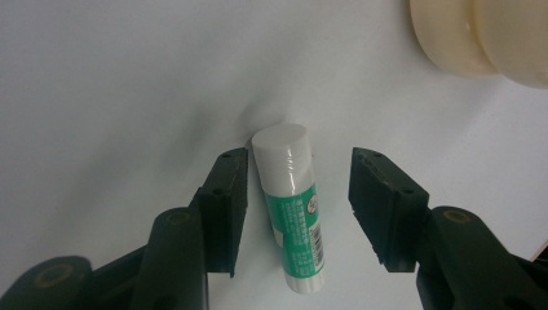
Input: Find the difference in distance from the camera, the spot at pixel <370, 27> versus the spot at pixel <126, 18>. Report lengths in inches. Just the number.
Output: 1.4
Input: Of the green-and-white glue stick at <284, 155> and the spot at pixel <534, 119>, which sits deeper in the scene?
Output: spot at pixel <534, 119>
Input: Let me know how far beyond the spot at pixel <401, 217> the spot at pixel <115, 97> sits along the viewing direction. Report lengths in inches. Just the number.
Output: 1.4
